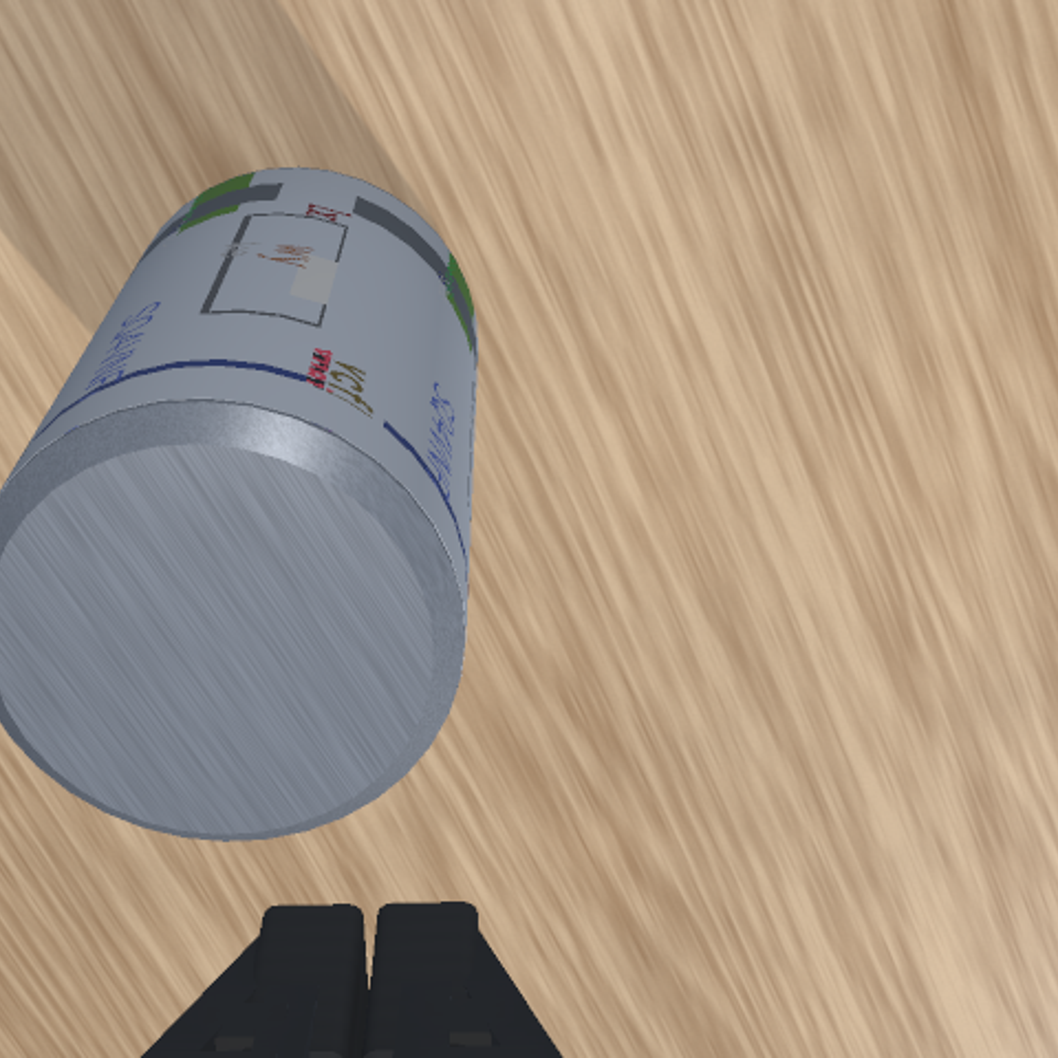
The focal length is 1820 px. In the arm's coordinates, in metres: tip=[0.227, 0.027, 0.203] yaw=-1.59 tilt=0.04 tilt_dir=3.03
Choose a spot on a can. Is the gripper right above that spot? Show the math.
Can: pixel (243, 521)
Where the gripper would land: (460, 113)
Offset right in the picture ~ -0.026 m
Offset up in the picture ~ -0.022 m
Picture right, in the arm's axes = (cos(yaw), sin(yaw)) = (cos(-1.59), sin(-1.59)) = (-0.019, -1.000)
Picture up, in the arm's axes = (-sin(yaw), cos(yaw)) = (1.000, -0.019)
Move = offset right * picture right + offset up * picture up = -0.026 * (-0.019, -1.000) + (-0.022) * (1.000, -0.019) = (-0.022, 0.026) m
New position = tip + move = (0.227, 0.027) + (-0.022, 0.026) = (0.205, 0.053) m
Distance to move = sqrt((-0.022)**2 + 0.026**2) = 0.034 m
Lined up (within 0.02 m)? 0.034 >= 0.02, so no
